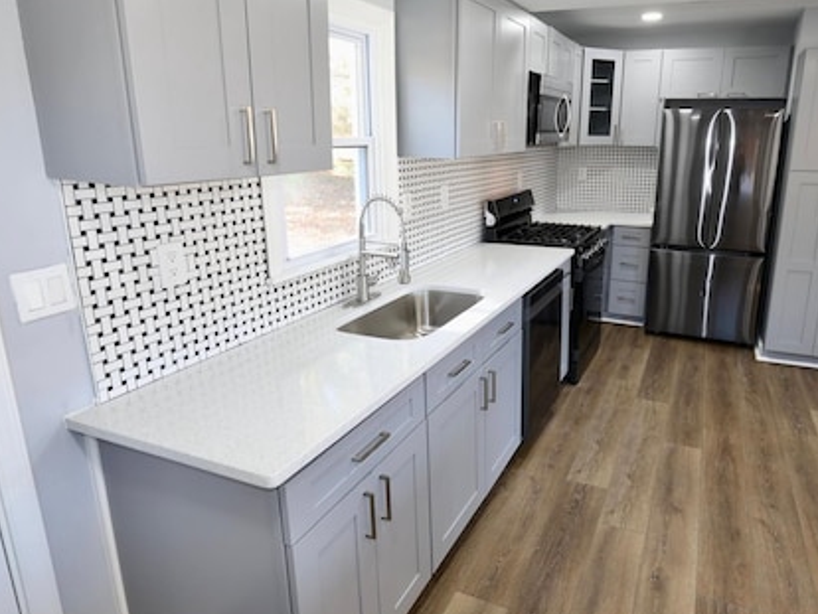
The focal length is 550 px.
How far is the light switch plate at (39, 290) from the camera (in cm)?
128.0
